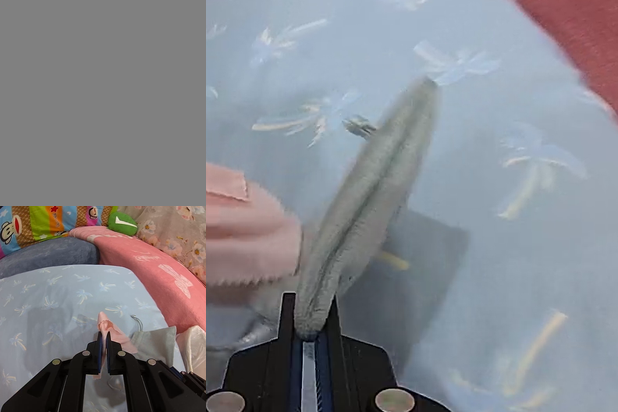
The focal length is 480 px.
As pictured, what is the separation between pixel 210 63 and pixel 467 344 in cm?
24.9

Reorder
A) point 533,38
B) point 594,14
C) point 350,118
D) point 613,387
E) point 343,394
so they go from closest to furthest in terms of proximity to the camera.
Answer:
point 343,394
point 613,387
point 350,118
point 533,38
point 594,14

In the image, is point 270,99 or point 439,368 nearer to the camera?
point 439,368

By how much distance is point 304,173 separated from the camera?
223 mm

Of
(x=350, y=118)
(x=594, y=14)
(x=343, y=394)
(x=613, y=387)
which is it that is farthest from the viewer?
(x=594, y=14)

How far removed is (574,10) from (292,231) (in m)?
0.293

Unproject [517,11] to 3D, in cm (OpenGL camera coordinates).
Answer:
(7.0, 12.0, -28.4)

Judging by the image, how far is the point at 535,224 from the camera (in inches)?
7.47

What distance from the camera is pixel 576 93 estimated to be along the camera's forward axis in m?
0.231

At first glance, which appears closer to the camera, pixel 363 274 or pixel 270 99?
pixel 363 274

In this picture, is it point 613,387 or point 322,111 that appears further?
point 322,111

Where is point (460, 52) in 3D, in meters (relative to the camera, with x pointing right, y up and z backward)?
(0.029, 0.085, -0.261)

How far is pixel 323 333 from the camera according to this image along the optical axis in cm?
10.8

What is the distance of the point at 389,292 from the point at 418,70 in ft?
0.428

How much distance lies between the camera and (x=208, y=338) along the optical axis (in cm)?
17.7

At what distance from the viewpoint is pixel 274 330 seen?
0.177 meters

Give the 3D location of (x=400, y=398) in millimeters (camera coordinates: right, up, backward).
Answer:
(-1, -34, -81)

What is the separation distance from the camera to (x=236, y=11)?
337 mm

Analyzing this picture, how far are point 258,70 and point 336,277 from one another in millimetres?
204

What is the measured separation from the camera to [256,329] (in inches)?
6.99

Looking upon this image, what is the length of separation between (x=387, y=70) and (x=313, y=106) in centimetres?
4.6

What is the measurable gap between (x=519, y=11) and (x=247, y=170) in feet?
0.631

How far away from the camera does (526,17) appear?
0.280 metres
